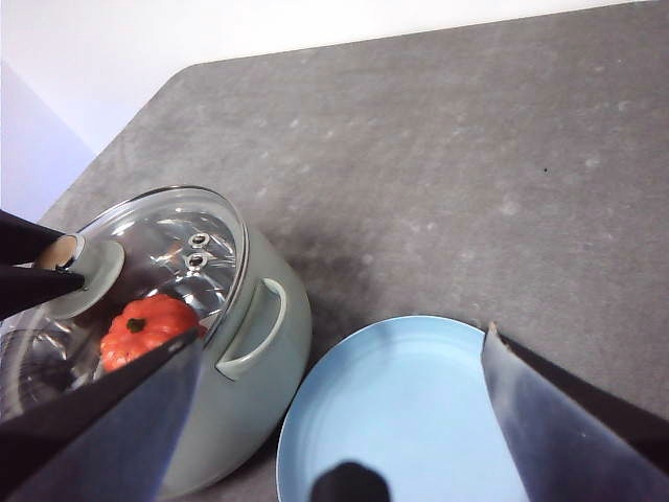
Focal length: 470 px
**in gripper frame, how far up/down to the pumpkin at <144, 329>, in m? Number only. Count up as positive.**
-0.129

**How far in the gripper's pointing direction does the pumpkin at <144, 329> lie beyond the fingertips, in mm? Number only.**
222

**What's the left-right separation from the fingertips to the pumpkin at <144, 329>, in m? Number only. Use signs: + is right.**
-0.161

